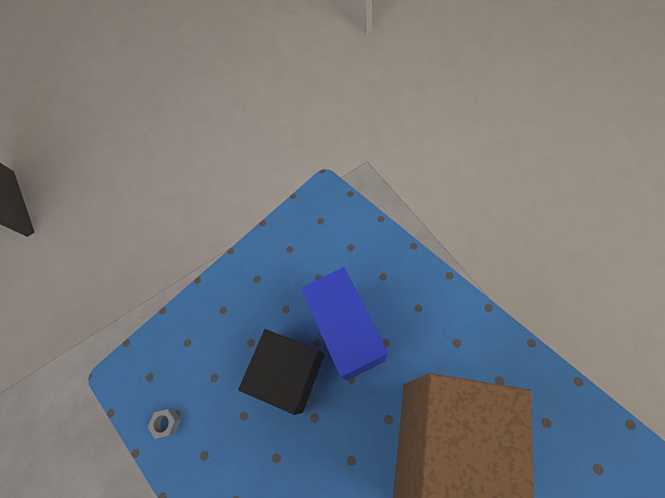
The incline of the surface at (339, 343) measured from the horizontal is 0°.
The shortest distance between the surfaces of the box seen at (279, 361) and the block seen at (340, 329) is 1.0 centimeters.
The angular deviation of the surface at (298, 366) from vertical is 90°.
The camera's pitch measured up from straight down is 23°.
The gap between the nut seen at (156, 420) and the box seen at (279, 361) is 8.2 centimeters.
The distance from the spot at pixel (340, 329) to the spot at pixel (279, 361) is 7.5 centimeters.
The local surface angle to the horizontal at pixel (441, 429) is 0°.
